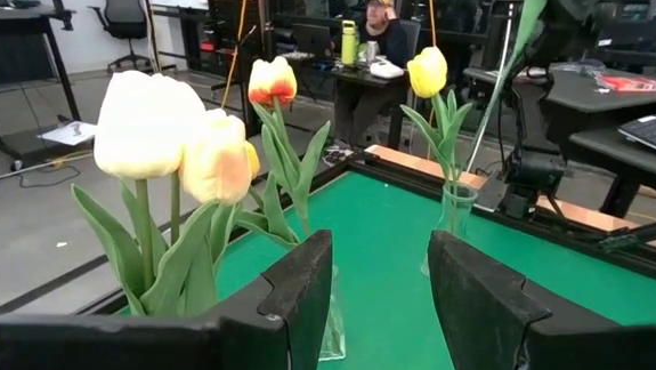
- What's the depth of the surface at x=648, y=176 in this frame, in inches? Tell me briefly.
- 31.5 in, roughly.
- Does the surface at x=134, y=215 appear closer to the camera than the surface at x=419, y=330 in this picture?
- yes
- How far into the scene is the surface at x=647, y=262, counting from the camera, in inches? Tell me briefly.
- 22.7 in or so.
- What's the z-distance of the surface at x=26, y=145 from the camera, in inches? Tell me briefly.
- It's 101.0 in away.
- If I'm looking through this camera, how far away is the surface at x=235, y=105, in inches? Tell me briefly.
- It's about 137.0 in away.
- Any idea how far the surface at x=381, y=123 is from the surface at x=648, y=176, in inches? Tell me briefly.
- Roughly 80.6 in in a straight line.
